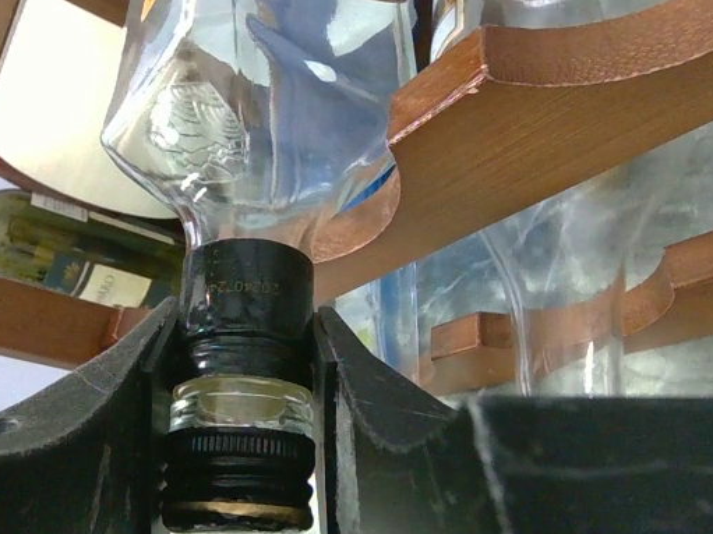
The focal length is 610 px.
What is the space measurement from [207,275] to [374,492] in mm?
74

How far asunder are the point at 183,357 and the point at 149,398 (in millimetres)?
22

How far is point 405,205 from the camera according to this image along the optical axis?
0.499ft

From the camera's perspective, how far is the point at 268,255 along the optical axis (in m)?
0.128

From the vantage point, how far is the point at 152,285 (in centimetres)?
49.6

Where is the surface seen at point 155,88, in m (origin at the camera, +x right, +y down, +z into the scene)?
(-0.047, -0.042, 0.134)

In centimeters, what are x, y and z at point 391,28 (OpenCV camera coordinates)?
(0.9, -6.5, 16.5)

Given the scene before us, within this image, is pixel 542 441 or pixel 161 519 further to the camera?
pixel 161 519

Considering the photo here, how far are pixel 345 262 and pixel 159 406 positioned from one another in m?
0.076

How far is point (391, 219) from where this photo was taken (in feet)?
0.516

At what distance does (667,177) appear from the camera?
0.799ft

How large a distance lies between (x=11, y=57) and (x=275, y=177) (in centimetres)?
36.4

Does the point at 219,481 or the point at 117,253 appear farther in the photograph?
the point at 117,253

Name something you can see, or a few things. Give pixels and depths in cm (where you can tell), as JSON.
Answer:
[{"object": "clear glass wine bottle", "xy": [272, 78]}, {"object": "scalloped rail", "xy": [565, 92], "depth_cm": 12.0}]

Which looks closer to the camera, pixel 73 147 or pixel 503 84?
pixel 503 84

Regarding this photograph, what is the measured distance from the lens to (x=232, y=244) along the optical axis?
0.420 ft

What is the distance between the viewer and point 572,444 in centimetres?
3.5

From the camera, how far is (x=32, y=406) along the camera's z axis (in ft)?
0.260
